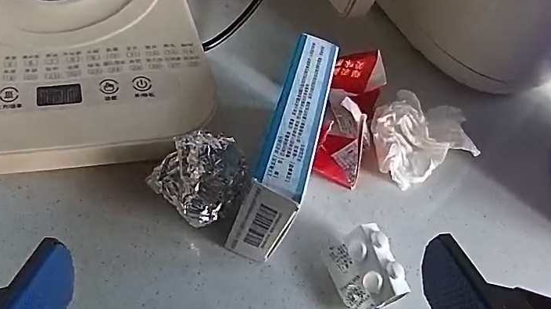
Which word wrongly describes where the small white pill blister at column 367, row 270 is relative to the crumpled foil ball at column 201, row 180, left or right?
left

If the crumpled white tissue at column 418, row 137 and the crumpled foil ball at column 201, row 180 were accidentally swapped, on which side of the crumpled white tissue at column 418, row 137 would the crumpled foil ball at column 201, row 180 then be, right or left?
right

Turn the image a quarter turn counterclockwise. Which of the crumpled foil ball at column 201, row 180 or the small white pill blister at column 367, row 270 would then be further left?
the crumpled foil ball

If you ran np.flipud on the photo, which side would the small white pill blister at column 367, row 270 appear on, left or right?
right

